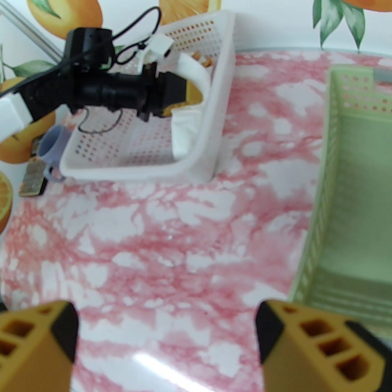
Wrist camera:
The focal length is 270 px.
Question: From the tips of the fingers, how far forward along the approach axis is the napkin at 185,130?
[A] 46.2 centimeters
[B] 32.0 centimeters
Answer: [B] 32.0 centimeters

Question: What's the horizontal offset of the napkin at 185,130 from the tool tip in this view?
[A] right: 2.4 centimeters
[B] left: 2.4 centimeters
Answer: [A] right: 2.4 centimeters

